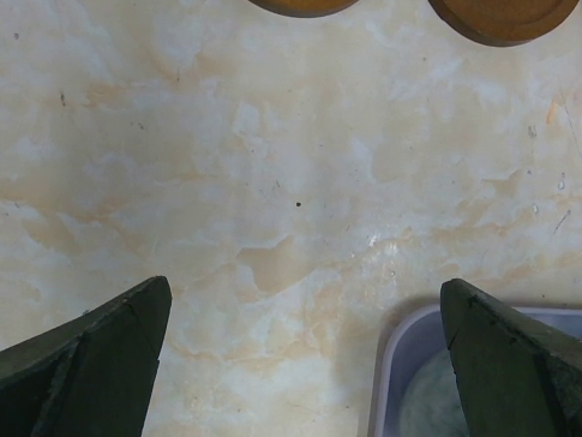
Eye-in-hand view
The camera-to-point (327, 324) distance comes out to 26.3 cm.
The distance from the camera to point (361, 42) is 25.9 cm.
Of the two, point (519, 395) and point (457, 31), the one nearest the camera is point (519, 395).
